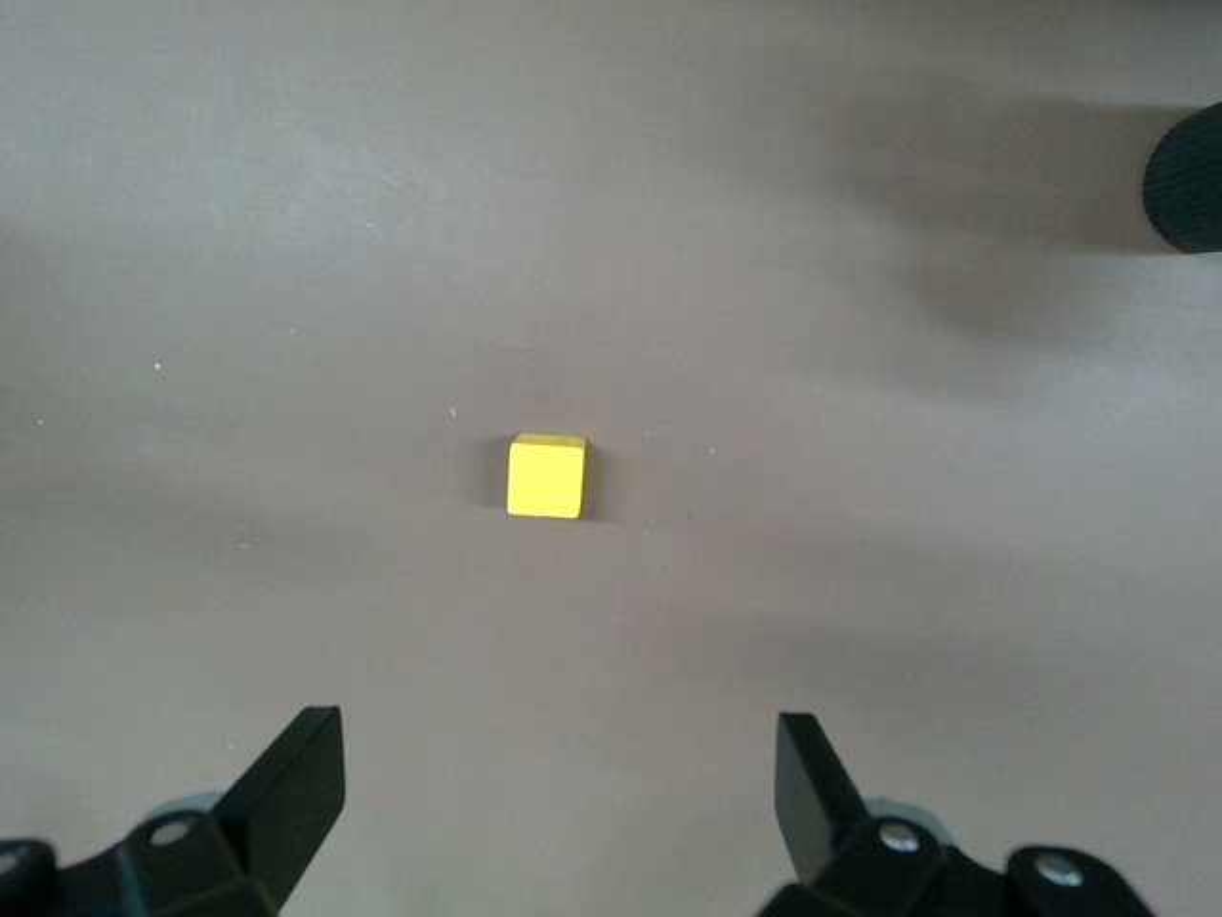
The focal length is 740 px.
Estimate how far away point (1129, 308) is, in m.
0.519
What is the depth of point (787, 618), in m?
0.568
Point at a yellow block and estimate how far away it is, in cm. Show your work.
Pixel: (545, 463)
Edges: (543, 517), (548, 437)
Apparent span = sqrt((548 - 543)**2 + (517 - 437)**2) = 80 px
Actual span ~ 5.5 cm
Depth = focal length * actual span / apparent span = 740 * 5.5 / 80 = 50.9 cm
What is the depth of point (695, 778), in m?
0.595
